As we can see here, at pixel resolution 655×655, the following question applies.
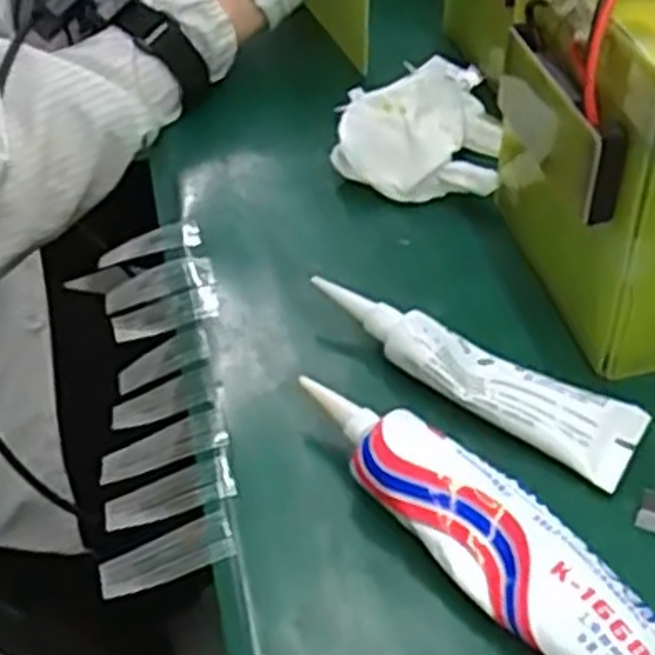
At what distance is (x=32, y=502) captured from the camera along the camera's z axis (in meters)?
0.771

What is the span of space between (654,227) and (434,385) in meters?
0.111

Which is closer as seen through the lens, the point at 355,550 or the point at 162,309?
the point at 355,550

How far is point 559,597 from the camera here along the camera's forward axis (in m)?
0.308

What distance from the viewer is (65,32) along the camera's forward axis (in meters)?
0.571

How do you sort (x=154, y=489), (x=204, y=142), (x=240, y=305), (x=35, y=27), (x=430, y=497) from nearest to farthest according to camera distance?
(x=430, y=497), (x=154, y=489), (x=240, y=305), (x=35, y=27), (x=204, y=142)

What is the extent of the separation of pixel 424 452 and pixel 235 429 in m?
0.088

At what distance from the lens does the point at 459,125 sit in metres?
0.532

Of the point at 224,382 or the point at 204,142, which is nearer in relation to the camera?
the point at 224,382

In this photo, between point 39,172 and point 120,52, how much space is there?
0.087m

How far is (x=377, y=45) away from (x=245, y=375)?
0.317m

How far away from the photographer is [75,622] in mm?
1045

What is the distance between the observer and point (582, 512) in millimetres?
367

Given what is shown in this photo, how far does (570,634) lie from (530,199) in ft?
0.810

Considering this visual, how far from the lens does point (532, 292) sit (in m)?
0.461

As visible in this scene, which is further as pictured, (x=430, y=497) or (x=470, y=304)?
(x=470, y=304)

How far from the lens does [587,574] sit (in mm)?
314

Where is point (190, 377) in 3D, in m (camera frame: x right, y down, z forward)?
(-0.059, 0.022, 0.426)

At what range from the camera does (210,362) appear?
42.8 cm

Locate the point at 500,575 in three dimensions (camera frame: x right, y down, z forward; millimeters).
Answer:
(59, 84, 321)

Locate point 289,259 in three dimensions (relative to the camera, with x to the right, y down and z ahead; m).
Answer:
(-0.019, -0.034, 0.472)

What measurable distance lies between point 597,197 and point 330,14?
1.021 ft

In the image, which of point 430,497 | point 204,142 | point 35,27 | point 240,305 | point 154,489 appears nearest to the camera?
point 430,497
